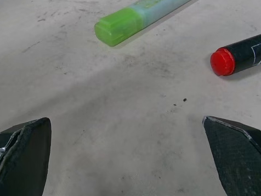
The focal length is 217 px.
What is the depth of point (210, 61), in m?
0.144
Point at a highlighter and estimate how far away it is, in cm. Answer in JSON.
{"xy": [148, 11], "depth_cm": 17.9}
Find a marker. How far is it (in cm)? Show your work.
Position in the image: (247, 52)
Edge pixels: (243, 40), (252, 66)
Apparent size = √((252 − 243)² + (66 − 40)²) = 28 px
Real size ≈ 1.7 cm
Distance from the camera = focal length × real size ÷ apparent size = 217 × 1.7 ÷ 28 = 13.2 cm
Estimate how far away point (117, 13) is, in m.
0.178
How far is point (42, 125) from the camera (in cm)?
9.0
